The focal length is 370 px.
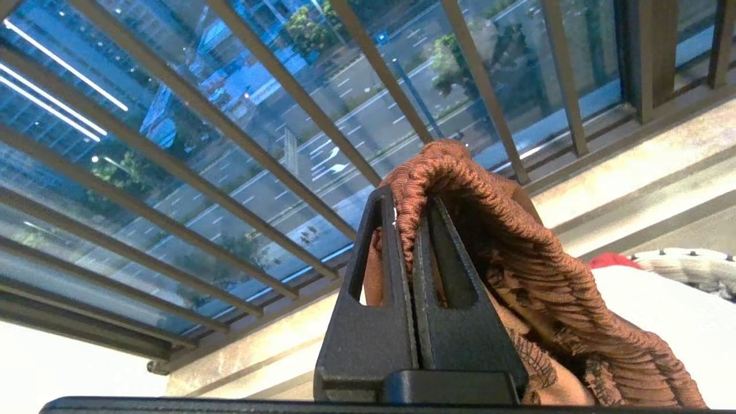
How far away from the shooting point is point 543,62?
65.7cm

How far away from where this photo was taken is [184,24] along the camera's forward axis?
1.617ft

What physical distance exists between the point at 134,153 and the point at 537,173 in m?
0.798

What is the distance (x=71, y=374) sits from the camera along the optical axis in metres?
0.970

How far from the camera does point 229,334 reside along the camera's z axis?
1.075m

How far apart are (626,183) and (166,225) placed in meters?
0.944

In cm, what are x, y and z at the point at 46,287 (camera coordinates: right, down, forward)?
(-71.1, 17.6, 83.8)

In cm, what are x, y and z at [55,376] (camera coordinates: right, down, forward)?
(-77.7, 42.4, 94.0)

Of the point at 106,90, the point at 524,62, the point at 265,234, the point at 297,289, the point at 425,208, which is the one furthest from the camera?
the point at 297,289

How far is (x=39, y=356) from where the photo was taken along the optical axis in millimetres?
919

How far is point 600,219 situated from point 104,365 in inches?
52.08

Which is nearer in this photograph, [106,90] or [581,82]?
[106,90]

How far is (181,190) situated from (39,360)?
651 mm

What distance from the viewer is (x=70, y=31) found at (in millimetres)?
472

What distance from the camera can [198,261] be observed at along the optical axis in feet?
2.830

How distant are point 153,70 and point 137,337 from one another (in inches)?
35.00

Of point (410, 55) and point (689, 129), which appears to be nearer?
point (410, 55)

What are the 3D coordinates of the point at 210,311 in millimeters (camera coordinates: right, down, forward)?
(-424, 282, 1032)

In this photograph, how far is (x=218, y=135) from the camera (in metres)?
0.630

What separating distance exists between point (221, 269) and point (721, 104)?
1.130m

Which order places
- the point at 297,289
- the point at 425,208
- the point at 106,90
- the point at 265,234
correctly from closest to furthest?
the point at 425,208 → the point at 106,90 → the point at 265,234 → the point at 297,289

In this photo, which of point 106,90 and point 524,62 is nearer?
point 106,90

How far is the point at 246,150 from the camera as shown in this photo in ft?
2.101
